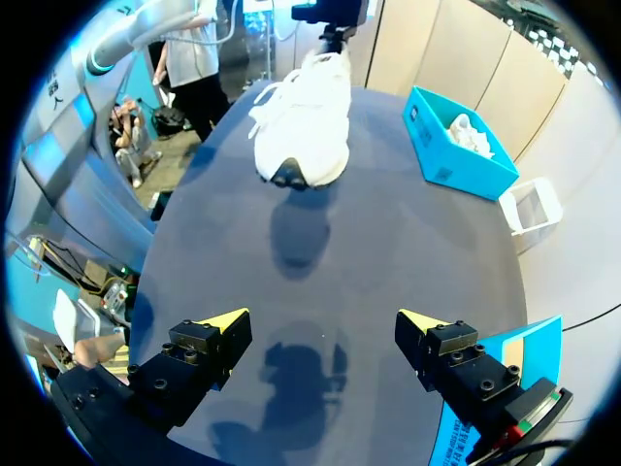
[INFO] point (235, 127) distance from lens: 52.9 centimeters.
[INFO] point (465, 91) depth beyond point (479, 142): 95.3 centimeters.
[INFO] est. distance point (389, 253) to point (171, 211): 49.5 centimeters.
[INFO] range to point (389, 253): 37.9 centimeters.
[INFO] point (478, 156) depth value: 36.8 centimeters.
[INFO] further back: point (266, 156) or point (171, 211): Point (171, 211).
